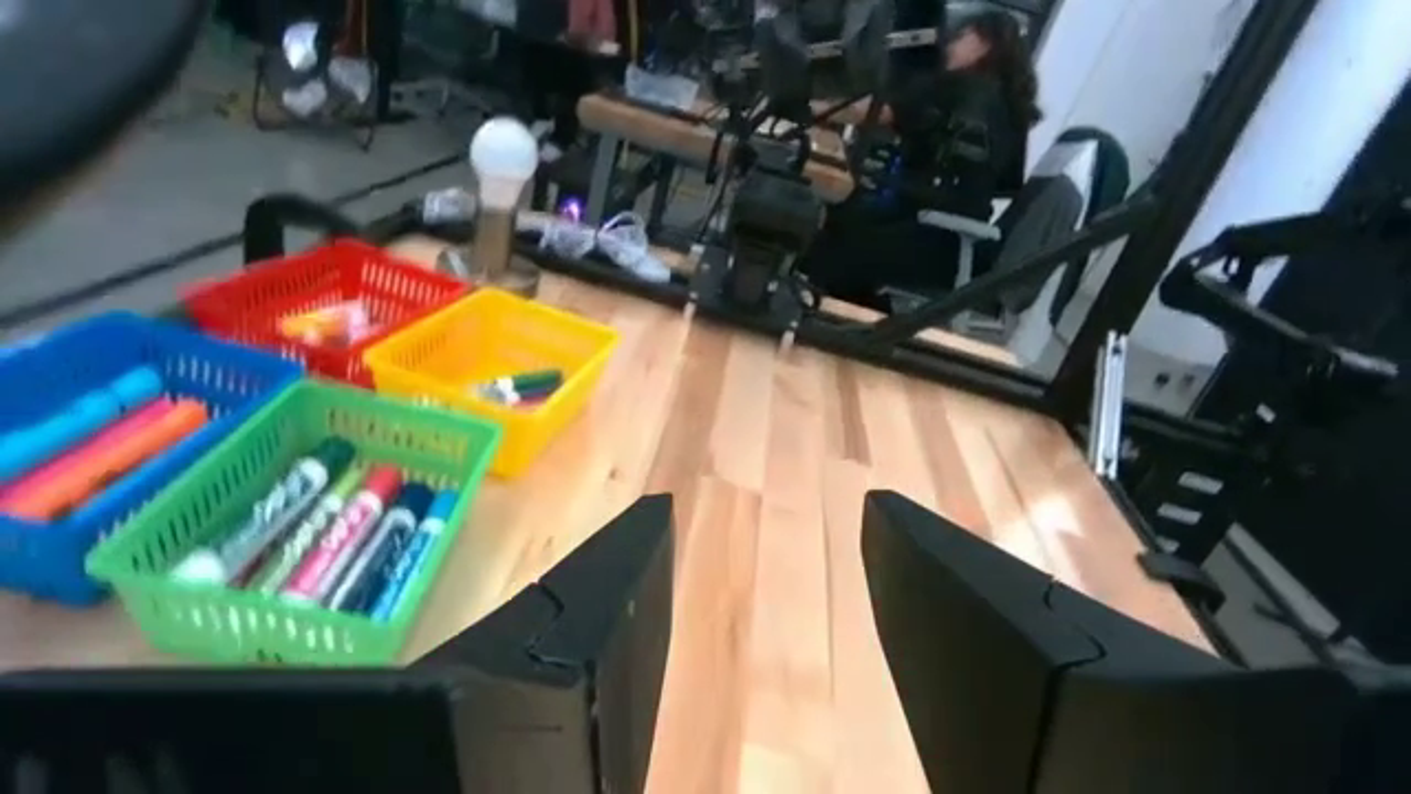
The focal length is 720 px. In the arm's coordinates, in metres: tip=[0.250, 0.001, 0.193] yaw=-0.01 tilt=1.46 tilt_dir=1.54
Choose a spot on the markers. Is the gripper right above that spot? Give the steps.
Markers: pixel (334, 530)
Spot straight below the gripper: below the image
Error right in the image ≈ -0.157 m
Error up in the image ≈ 0.187 m
Image right, in the arm's axes = (cos(yaw), sin(yaw)) = (cos(-0.01), sin(-0.01)) = (1.000, -0.010)
Image up, in the arm's axes = (-sin(yaw), cos(yaw)) = (0.010, 1.000)
Move = error right × image right + error up × image up = -0.157 × (1.000, -0.010) + 0.187 × (0.010, 1.000) = (-0.155, 0.189) m
Target = tip + move = (0.250, 0.001) + (-0.155, 0.189) = (0.095, 0.190) m
Length of the move = √((-0.155)² + 0.189²) = 0.244 m
Lined up (within 0.02 m)? 0.244 ≥ 0.02, so no
